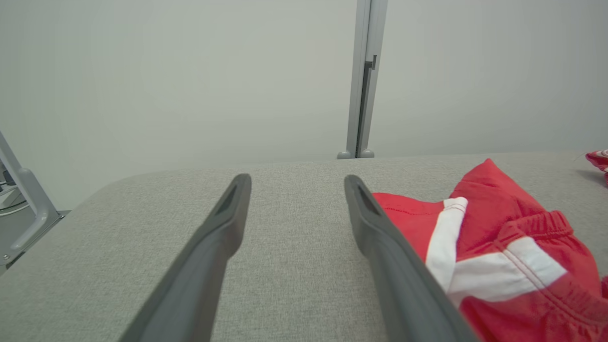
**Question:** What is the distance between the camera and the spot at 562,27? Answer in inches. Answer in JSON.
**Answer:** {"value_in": 22.3}

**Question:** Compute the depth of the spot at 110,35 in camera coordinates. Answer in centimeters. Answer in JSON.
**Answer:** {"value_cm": 55.1}

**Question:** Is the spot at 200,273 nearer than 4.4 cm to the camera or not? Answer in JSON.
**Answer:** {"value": false}

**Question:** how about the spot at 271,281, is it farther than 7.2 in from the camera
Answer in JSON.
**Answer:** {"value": true}

